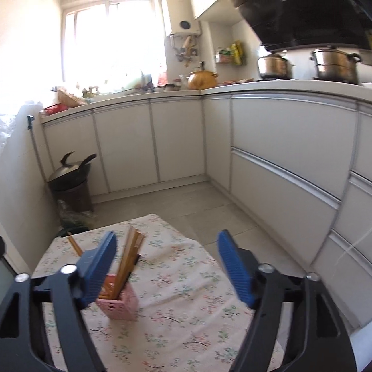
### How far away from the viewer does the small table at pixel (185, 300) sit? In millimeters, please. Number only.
358

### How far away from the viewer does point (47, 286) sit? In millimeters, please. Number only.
53

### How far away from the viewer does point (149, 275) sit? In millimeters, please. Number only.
433

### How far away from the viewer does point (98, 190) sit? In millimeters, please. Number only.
1246

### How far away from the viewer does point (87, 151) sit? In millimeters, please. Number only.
1096

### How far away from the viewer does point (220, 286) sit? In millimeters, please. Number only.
388

